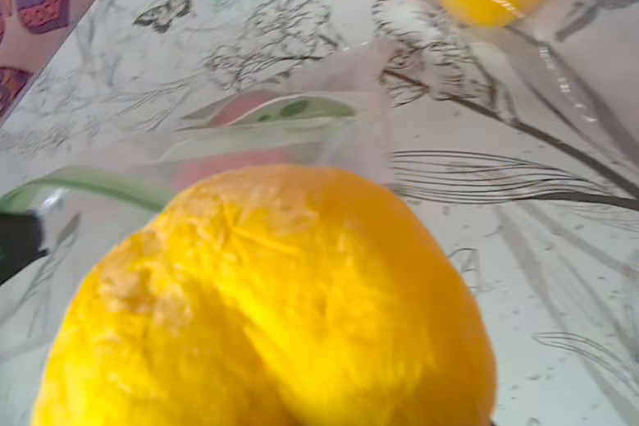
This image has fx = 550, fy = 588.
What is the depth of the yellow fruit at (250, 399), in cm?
7.4
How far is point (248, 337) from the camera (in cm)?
7.1
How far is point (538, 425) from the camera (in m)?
0.30
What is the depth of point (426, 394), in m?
0.07
